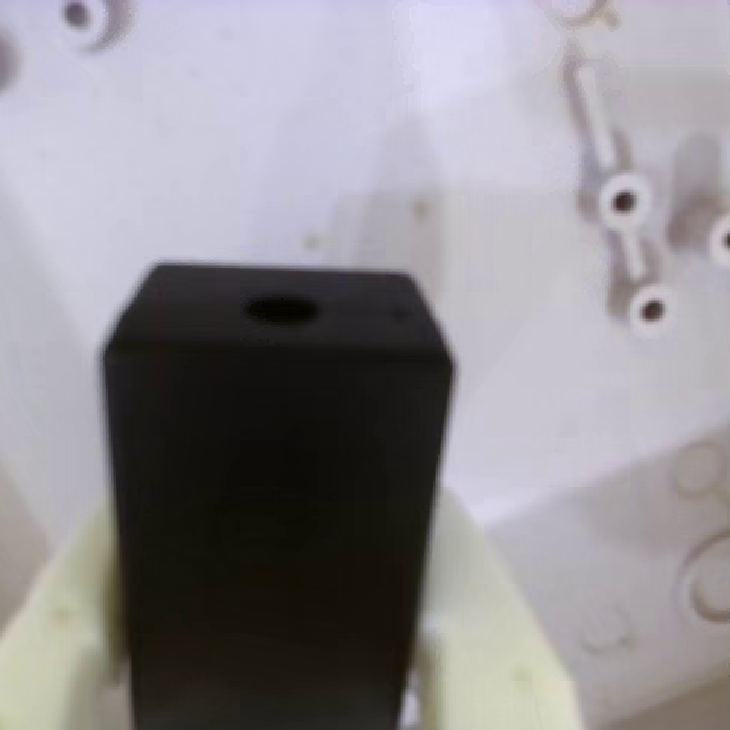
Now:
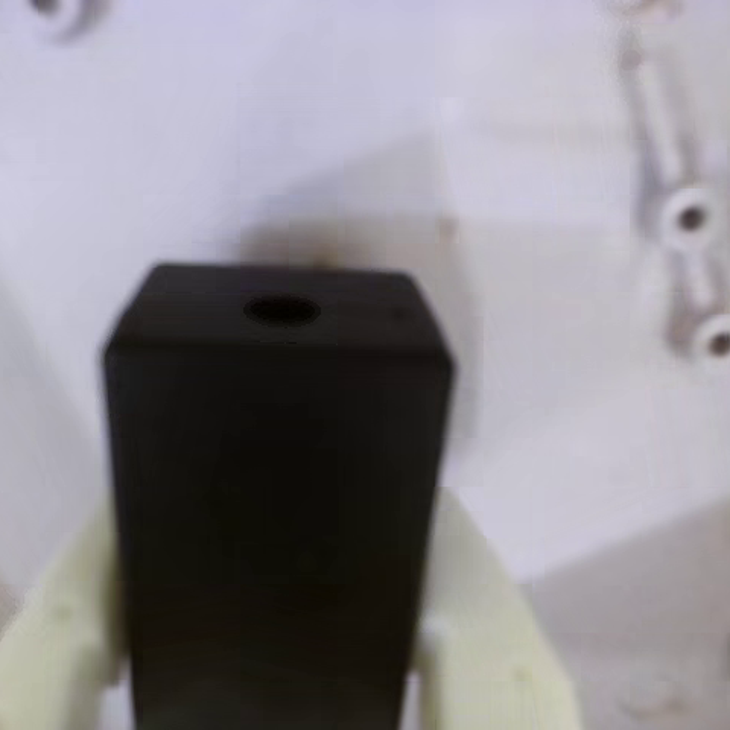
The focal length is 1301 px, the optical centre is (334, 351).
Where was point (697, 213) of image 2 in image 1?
[629, 197]
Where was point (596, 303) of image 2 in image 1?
[546, 276]
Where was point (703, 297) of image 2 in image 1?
[636, 269]
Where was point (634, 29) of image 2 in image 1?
[576, 39]
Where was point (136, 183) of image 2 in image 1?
[151, 171]
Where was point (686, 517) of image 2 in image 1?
[631, 467]
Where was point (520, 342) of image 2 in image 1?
[481, 310]
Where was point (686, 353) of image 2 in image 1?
[623, 318]
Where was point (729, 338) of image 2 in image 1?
[659, 305]
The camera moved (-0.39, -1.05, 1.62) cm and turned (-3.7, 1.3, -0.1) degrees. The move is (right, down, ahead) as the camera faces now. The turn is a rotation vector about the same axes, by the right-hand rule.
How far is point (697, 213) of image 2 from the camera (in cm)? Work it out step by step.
Match in image 1: (629, 197)
Lens distortion: small
Without the rotation = (629, 197) rotated by (3.7, -1.3, 0.1) degrees = (601, 112)
Disparity in y = 112 - 213 = -101 px
Pixels from centre = 112 - 351 = -239 px
Depth = (focal length * move down - pixels from centre * move ahead) / disparity = (1301 * (-1.05) - (-239) * 1.62) / (-101) = (-1366.05 - (-387.18)) / (-101) = -978.87 / (-101) = 9.7 cm
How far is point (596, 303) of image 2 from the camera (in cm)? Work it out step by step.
Match in image 1: (546, 276)
Lens distortion: small
Without the rotation = (546, 276) rotated by (3.7, -1.3, 0.1) degrees = (517, 192)
Disparity in y = 192 - 303 = -111 px
Pixels from centre = 192 - 351 = -159 px
Depth = (focal length * move down - pixels from centre * move ahead) / disparity = (1301 * (-1.05) - (-159) * 1.62) / (-111) = (-1366.05 - (-257.58)) / (-111) = -1108.47 / (-111) = 10.0 cm
